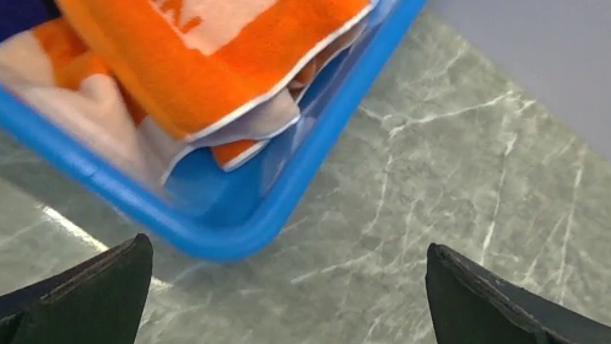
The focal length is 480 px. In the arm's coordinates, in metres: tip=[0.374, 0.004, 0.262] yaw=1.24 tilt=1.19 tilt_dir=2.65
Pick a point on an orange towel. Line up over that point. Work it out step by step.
Orange towel: at (200, 1)
Spot straight below the gripper: (178, 298)
Offset right in the picture ≈ -0.017 m (as if seen from straight overhead; perspective puts the point's pixel right of the landing spot)
Offset up in the picture ≈ 0.179 m
Picture right, in the arm's axes = (cos(yaw), sin(yaw)) = (cos(1.24), sin(1.24)) = (0.325, 0.946)
Picture up, in the arm's axes = (-sin(yaw), cos(yaw)) = (-0.946, 0.325)
Move = offset right × picture right + offset up × picture up = -0.017 × (0.325, 0.946) + 0.179 × (-0.946, 0.325) = (-0.175, 0.042) m
Target = tip + move = (0.374, 0.004) + (-0.175, 0.042) = (0.199, 0.046) m
Length of the move = √((-0.175)² + 0.042²) = 0.180 m
Lined up before moving (within 0.02 m)? 0.180 ≥ 0.02, so no
